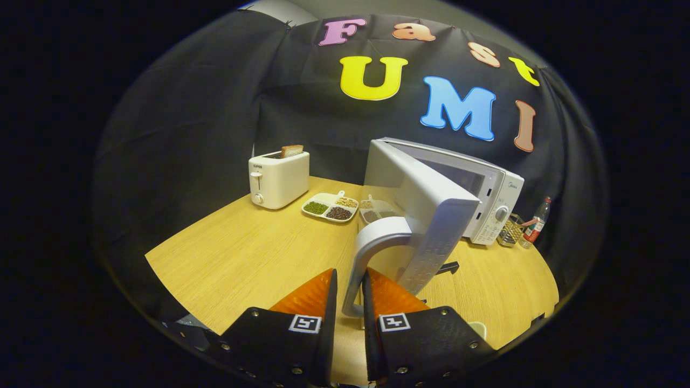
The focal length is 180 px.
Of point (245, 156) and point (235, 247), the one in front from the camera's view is point (235, 247).
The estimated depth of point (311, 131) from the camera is 76.3 centimeters.
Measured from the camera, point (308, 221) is 46.2 centimeters away.
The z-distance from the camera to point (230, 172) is 72.6 centimeters.
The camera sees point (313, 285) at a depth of 10.9 centimeters.
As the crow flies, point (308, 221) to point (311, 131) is 53.8 centimeters.
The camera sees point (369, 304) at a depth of 8.7 centimeters.
